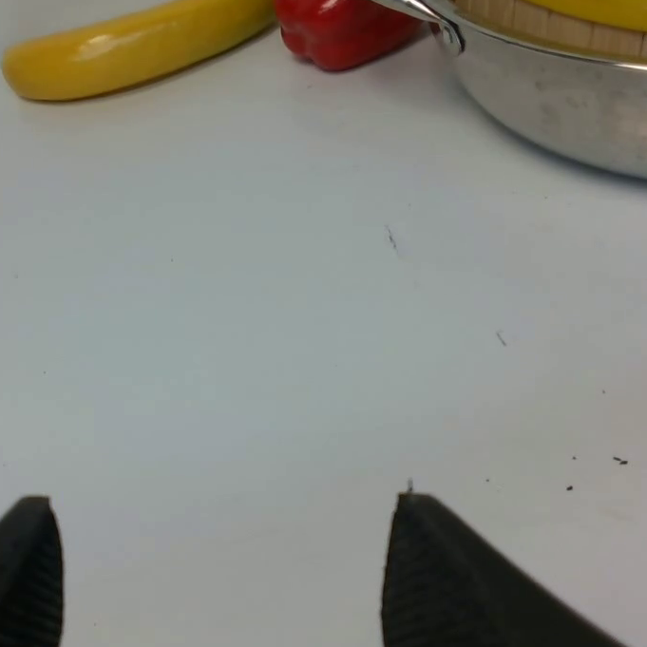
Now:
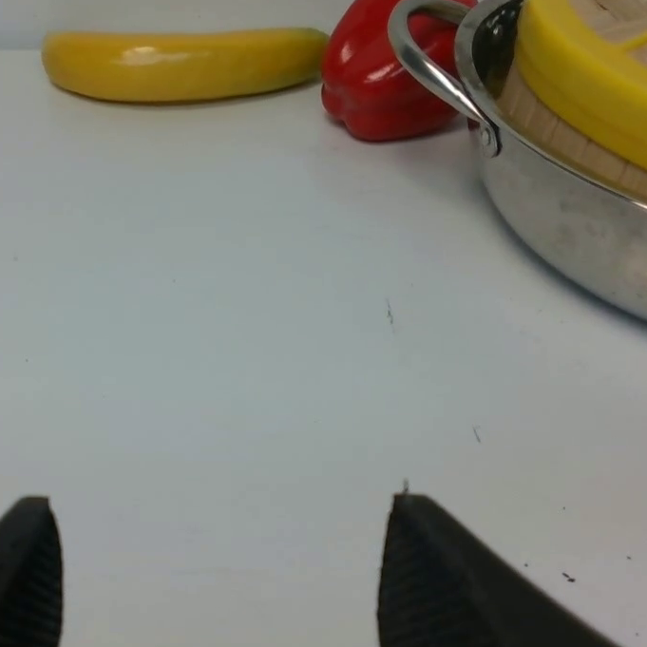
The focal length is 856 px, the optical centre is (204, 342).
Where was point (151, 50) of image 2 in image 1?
[105, 38]
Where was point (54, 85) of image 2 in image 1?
[22, 97]
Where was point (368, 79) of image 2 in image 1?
[322, 8]
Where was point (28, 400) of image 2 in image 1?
[54, 409]
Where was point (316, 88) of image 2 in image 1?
[276, 33]
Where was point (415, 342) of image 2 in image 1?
[423, 260]
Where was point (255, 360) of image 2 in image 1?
[266, 317]
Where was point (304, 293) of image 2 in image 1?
[303, 239]
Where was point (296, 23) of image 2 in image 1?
out of view
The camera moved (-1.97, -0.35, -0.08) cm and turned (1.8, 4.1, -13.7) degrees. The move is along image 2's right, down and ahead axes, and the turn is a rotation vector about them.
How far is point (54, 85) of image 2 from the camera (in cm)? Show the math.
Same point in image 1: (22, 97)
Lens distortion: small
Corrected for the turn = (22, 97) rotated by (-1.8, -4.1, 13.7) degrees = (20, 79)
Parallax in x = 20 − 54 = -34 px
Pixels from centre = 20 − 204 = -184 px
Depth = (focal length × move right − pixels from centre × move ahead) / parallax = (856 × (-1.97) − (-184) × (-0.08)) / (-34) = (-1686.32 − 14.72) / (-34) = -1701.04 / (-34) = 50.0 cm
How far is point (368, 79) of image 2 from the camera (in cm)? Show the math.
Same point in image 1: (322, 8)
Lens distortion: small
Corrected for the turn = (322, 8) rotated by (-1.8, -4.1, 13.7) degrees = (330, 71)
Parallax in x = 330 − 368 = -38 px
Pixels from centre = 330 − 204 = 126 px
Depth = (focal length × move right − pixels from centre × move ahead) / parallax = (856 × (-1.97) − 126 × (-0.08)) / (-38) = (-1686.32 − (-10.08)) / (-38) = -1676.24 / (-38) = 44.1 cm
